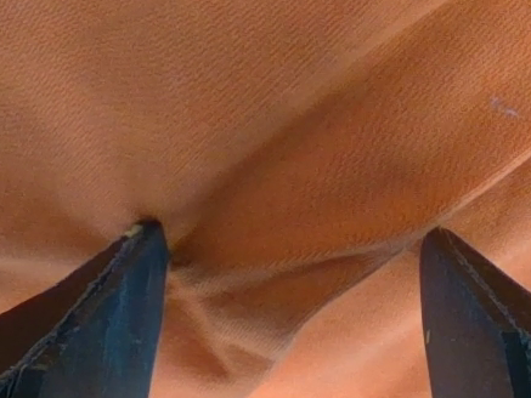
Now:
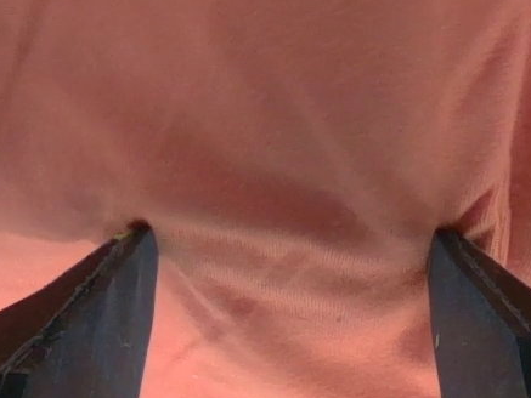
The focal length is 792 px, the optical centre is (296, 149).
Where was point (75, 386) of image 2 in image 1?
on the gripper
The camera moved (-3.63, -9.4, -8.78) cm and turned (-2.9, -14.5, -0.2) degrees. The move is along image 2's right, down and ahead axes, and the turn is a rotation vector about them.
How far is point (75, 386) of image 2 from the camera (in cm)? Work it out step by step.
Match in image 1: it moves with the camera, so can't triangulate
Depth ≈ 9.5 cm
